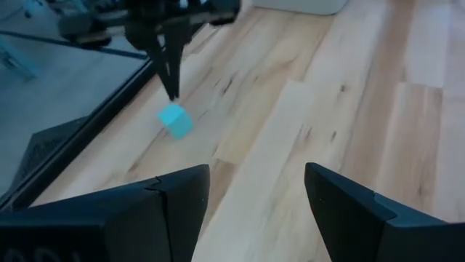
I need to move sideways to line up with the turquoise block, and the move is 9 centimetres left.
